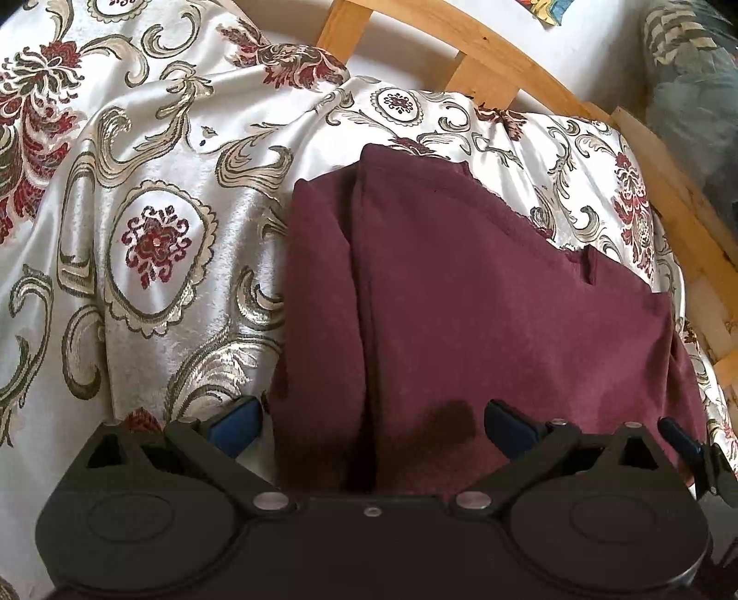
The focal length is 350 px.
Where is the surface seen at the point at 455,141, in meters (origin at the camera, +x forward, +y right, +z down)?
(0.316, 0.084, -0.182)

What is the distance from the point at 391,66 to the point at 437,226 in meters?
0.317

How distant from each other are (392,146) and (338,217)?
0.118 metres

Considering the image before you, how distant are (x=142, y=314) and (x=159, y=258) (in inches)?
1.08

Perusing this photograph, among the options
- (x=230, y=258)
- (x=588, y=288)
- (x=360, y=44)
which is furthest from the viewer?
(x=360, y=44)

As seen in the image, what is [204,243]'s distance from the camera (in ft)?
0.460

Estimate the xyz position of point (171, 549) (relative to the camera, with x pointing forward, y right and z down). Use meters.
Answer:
(0.040, -0.034, 0.039)

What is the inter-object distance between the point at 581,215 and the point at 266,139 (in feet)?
1.127

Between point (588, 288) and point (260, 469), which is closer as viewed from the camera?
point (260, 469)

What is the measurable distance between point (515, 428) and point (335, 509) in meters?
0.074

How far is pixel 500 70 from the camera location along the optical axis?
0.368 meters

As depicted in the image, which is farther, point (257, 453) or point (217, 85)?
point (217, 85)

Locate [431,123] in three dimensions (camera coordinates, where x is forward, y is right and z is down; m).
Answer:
(0.330, 0.063, -0.212)

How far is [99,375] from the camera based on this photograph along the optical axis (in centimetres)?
9.7

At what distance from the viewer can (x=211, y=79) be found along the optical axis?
17.2 centimetres

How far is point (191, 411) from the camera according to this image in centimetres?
11.1

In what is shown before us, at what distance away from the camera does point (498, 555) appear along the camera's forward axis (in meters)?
0.043

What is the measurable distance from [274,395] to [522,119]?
1.485 ft

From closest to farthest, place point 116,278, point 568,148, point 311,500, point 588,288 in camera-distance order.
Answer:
point 311,500
point 116,278
point 588,288
point 568,148

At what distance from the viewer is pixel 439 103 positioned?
1.167ft

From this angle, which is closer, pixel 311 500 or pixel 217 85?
pixel 311 500

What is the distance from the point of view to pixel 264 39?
0.256 m

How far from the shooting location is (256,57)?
9.29 inches
